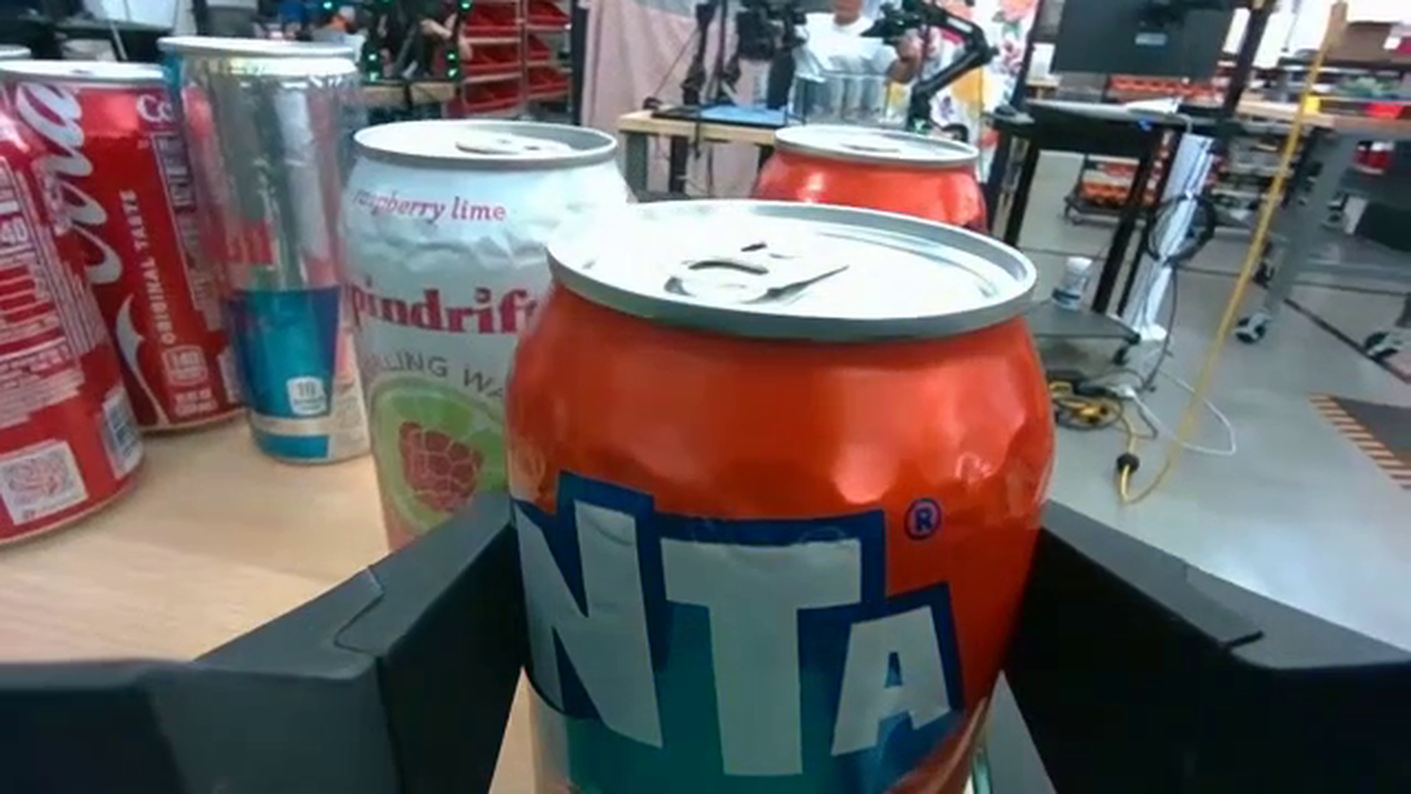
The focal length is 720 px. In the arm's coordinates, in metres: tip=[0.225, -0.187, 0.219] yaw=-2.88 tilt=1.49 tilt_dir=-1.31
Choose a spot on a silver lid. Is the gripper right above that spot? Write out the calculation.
Silver lid: pixel (777, 248)
Spot straight below the gripper: (770, 512)
Offset right in the image ≈ -0.004 m
Offset up in the image ≈ -0.011 m (measured parallel to the ground, though from here the point appears above the landing spot)
Image right, in the arm's axes = (cos(yaw), sin(yaw)) = (cos(-2.88), sin(-2.88)) = (-0.966, -0.259)
Image up, in the arm's axes = (-sin(yaw), cos(yaw)) = (0.259, -0.966)
Move = offset right × image right + offset up × image up = -0.004 × (-0.966, -0.259) + (-0.011) × (0.259, -0.966) = (0.001, 0.012) m
Target = tip + move = (0.225, -0.187) + (0.001, 0.012) = (0.226, -0.175) m
Length of the move = √(0.001² + 0.012²) = 0.012 m
Lined up (within 0.02 m)? 0.012 < 0.02, so yes
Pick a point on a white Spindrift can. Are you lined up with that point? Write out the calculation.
White Spindrift can: pixel (459, 309)
Spot straight below the gripper: (770, 512)
Offset right in the image ≈ -0.058 m
Offset up in the image ≈ 0.040 m
Image right, in the arm's axes = (cos(yaw), sin(yaw)) = (cos(-2.88), sin(-2.88)) = (-0.966, -0.259)
Image up, in the arm's axes = (-sin(yaw), cos(yaw)) = (0.259, -0.966)
Move = offset right × image right + offset up × image up = -0.058 × (-0.966, -0.259) + 0.040 × (0.259, -0.966) = (0.066, -0.024) m
Target = tip + move = (0.225, -0.187) + (0.066, -0.024) = (0.291, -0.211) m
Length of the move = √(0.066² + (-0.024)²) = 0.070 m
Lined up (within 0.02 m)? 0.070 ≥ 0.02, so no
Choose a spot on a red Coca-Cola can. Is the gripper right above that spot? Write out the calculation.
Red Coca-Cola can: pixel (65, 287)
Spot straight below the gripper: (770, 512)
Offset right in the image ≈ -0.187 m
Offset up in the image ≈ 0.098 m
Image right, in the arm's axes = (cos(yaw), sin(yaw)) = (cos(-2.88), sin(-2.88)) = (-0.966, -0.259)
Image up, in the arm's axes = (-sin(yaw), cos(yaw)) = (0.259, -0.966)
Move = offset right × image right + offset up × image up = -0.187 × (-0.966, -0.259) + 0.098 × (0.259, -0.966) = (0.206, -0.046) m
Target = tip + move = (0.225, -0.187) + (0.206, -0.046) = (0.431, -0.233) m
Length of the move = √(0.206² + (-0.046)²) = 0.211 m
Lined up (within 0.02 m)? 0.211 ≥ 0.02, so no
